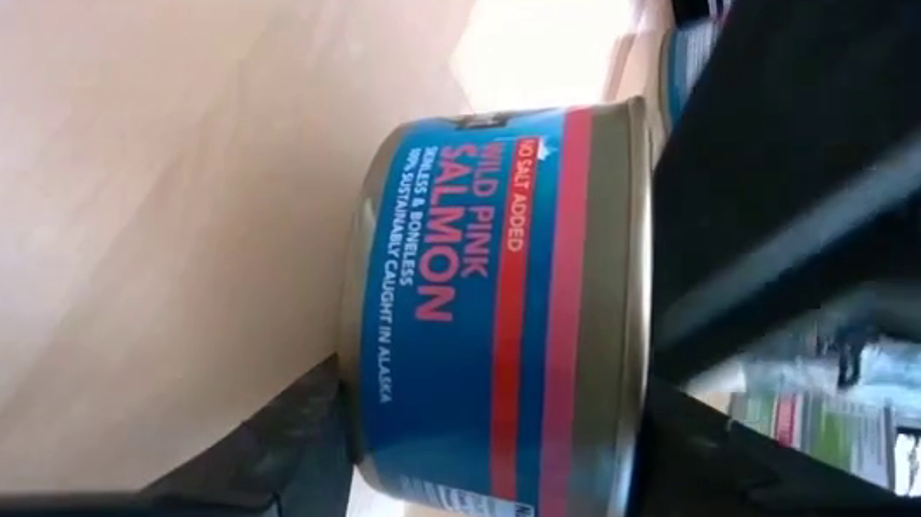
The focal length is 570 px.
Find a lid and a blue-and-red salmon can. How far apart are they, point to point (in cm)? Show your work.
Lid: at (633, 323), depth ~ 7.2 cm
Blue-and-red salmon can: at (491, 306), depth ~ 7.7 cm
Difference in the image plane ~ 1.8 cm
Depth difference = 7.7 - 7.2 = 0.5 cm
Distance = sqrt(difference in the image plane**2 + depth difference**2) = sqrt(1.8**2 + 0.5**2) = 1.9 cm
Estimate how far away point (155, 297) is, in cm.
7.2
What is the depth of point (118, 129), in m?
0.073
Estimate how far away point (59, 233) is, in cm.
6.7
